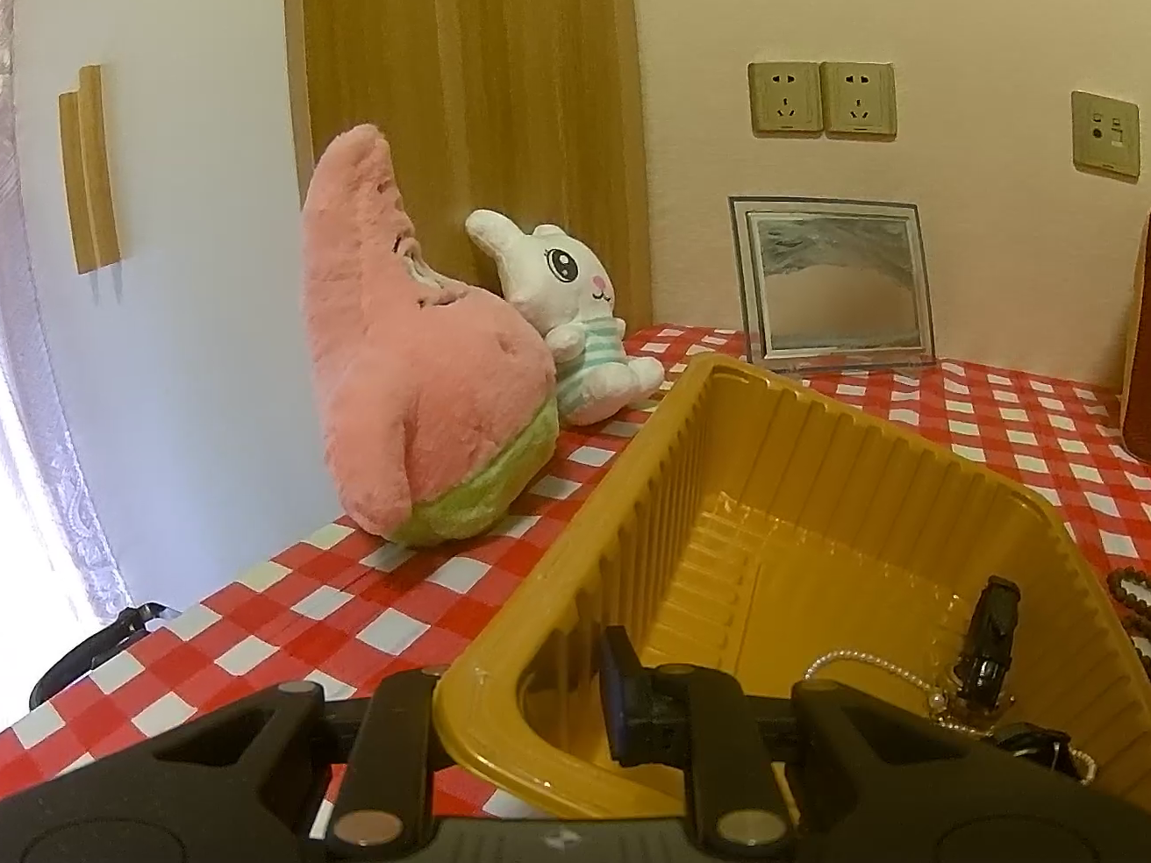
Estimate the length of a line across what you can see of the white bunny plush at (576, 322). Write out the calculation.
True size: about 15.4 cm
Edges: (532, 233), (620, 409)
Size in the image = sqrt((620 - 532)^2 + (409 - 233)^2) = 197 px
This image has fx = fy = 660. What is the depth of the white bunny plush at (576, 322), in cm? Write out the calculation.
Distance = focal length * true size / size in the image = 660 * 15.4 / 197 = 51.6 cm
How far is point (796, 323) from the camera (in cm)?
60.0
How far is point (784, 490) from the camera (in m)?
0.326
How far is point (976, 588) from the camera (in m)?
0.289
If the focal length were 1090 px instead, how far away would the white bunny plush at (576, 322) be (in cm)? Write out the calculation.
Distance = focal length * true size / size in the image = 1090 * 15.4 / 197 = 85.2 cm
